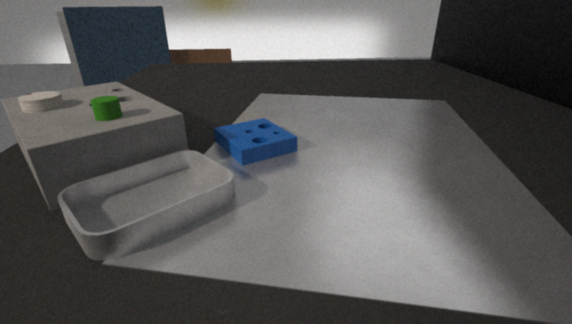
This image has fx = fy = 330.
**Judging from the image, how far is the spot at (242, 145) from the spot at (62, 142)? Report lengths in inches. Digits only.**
6.4

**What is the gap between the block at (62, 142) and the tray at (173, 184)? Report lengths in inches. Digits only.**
0.3

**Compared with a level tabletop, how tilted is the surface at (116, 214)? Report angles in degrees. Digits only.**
0

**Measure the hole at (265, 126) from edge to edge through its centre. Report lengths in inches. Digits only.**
0.7

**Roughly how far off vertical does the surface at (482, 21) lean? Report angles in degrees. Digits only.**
0

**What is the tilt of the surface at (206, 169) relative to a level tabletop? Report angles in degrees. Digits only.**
90

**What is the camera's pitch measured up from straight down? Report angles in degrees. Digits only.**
64

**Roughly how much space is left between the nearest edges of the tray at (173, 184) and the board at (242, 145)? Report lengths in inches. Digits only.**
1.5

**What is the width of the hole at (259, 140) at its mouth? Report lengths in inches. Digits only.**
0.7

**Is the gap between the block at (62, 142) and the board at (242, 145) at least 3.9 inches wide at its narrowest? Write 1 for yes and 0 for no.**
0

